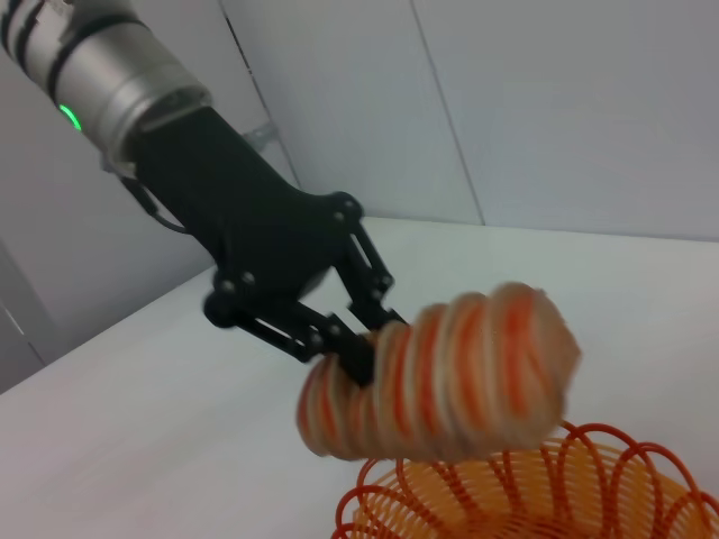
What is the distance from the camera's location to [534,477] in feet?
1.22

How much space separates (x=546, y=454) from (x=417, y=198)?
49.2 cm

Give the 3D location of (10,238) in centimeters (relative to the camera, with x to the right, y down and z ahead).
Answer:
(-47.3, -4.3, 91.2)

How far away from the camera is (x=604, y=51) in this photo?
1.664 ft

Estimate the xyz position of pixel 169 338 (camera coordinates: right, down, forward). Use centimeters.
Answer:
(-23.5, 8.0, 81.2)

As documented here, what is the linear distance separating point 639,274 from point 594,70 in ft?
0.53

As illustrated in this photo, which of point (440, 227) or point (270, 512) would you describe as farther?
point (440, 227)

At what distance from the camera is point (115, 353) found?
84.1 centimetres

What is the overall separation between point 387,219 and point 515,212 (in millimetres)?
237

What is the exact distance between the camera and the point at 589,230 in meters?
0.62

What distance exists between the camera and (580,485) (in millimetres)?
355

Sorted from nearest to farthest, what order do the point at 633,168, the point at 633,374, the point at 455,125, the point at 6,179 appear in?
the point at 633,374
the point at 633,168
the point at 455,125
the point at 6,179

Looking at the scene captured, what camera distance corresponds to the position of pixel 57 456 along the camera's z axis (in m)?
0.65

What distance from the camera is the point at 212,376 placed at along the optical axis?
0.67 metres

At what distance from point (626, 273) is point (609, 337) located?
0.09 metres

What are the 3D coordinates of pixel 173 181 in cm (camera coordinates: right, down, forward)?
(-8.1, -3.8, 28.5)

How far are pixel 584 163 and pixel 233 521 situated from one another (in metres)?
0.40

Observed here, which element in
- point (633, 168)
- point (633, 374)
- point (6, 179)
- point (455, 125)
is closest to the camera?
point (633, 374)

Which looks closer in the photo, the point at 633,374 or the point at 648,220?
the point at 633,374

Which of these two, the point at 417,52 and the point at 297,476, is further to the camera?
the point at 417,52

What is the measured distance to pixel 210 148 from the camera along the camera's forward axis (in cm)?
29.3

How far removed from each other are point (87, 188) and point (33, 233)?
0.09 metres

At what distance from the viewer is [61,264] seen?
951mm
